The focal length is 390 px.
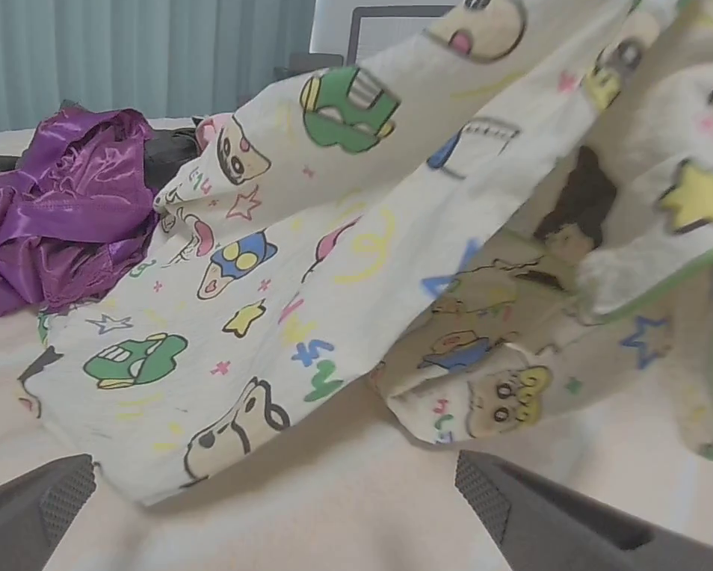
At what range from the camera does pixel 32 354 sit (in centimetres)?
18.1

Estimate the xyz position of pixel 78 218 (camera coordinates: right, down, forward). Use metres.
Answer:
(-0.200, -0.049, 0.233)

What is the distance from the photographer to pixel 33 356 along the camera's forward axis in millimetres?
180

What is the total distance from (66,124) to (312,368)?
16.44 inches

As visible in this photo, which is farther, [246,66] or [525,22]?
[246,66]

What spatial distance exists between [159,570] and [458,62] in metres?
0.215

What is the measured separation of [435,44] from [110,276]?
0.813ft

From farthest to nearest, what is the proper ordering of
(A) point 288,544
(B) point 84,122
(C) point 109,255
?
(B) point 84,122
(C) point 109,255
(A) point 288,544

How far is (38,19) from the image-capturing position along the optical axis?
817 mm

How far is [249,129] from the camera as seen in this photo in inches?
7.39

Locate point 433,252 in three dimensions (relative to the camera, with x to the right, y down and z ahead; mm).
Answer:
(21, -9, 106)

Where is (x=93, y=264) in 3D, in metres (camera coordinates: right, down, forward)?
(-0.186, -0.014, 0.234)

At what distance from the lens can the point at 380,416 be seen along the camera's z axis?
0.209 m

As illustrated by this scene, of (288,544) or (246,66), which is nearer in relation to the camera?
(288,544)

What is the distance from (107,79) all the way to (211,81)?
17.46 inches

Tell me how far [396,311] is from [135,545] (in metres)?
0.134

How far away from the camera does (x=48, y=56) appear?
0.903 meters

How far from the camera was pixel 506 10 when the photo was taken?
0.348 feet

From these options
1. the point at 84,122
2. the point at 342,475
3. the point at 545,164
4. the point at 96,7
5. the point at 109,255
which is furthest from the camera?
the point at 96,7

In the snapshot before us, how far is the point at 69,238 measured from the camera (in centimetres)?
21.9

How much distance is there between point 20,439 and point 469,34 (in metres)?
0.257

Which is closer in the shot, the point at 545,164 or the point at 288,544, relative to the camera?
the point at 545,164

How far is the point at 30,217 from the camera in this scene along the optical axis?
0.206 meters
